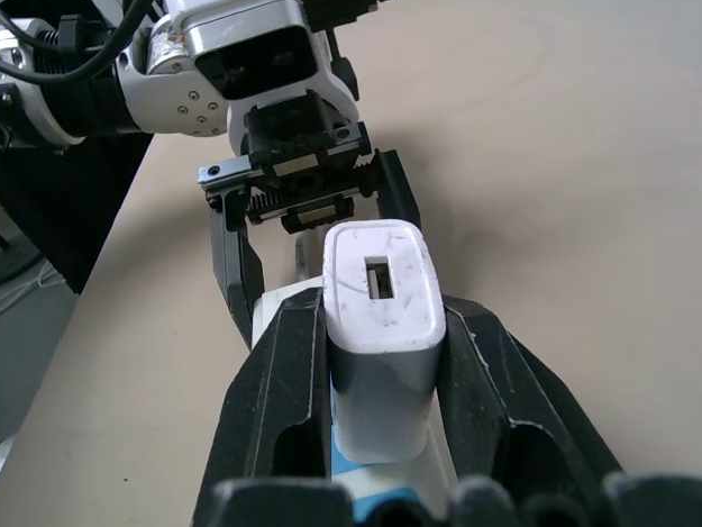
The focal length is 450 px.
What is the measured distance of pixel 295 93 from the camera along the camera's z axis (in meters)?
0.183

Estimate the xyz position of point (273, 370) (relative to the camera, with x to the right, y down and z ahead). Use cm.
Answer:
(-1.2, 1.6, 6.8)

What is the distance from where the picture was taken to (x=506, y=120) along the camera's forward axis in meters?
0.283

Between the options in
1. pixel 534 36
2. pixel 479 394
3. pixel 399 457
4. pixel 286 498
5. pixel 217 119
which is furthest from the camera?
pixel 534 36

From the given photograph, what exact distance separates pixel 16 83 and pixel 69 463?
19.2 cm

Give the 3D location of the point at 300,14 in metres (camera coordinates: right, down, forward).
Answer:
(-0.016, -0.081, 0.143)

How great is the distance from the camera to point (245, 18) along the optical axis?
14.1cm

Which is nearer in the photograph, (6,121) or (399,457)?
(399,457)

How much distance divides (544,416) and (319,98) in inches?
6.22

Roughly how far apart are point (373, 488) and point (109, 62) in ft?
0.613

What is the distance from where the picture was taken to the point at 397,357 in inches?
3.12

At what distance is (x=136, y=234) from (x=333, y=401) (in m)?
0.266

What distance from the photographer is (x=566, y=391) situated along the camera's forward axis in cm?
6.6

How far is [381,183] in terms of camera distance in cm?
19.0

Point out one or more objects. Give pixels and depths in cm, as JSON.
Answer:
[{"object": "white charger", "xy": [377, 332], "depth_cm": 8.1}]

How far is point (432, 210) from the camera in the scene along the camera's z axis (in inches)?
9.21

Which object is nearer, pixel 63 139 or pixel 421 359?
pixel 421 359

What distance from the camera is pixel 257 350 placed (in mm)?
74
